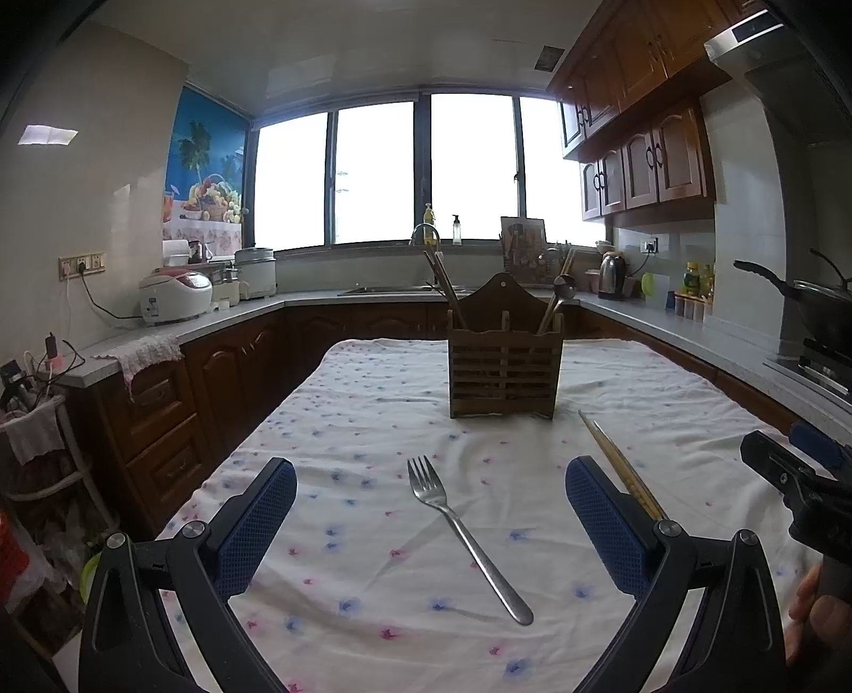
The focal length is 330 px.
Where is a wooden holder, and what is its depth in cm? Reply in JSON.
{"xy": [501, 371], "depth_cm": 43.3}
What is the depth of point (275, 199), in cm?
202.1
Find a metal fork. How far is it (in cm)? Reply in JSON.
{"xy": [427, 487], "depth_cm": 30.5}
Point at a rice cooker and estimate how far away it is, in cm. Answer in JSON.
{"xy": [173, 294], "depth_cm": 99.9}
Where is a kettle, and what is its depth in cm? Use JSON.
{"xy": [613, 268], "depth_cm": 139.1}
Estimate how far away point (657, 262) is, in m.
1.425
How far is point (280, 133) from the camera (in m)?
1.842
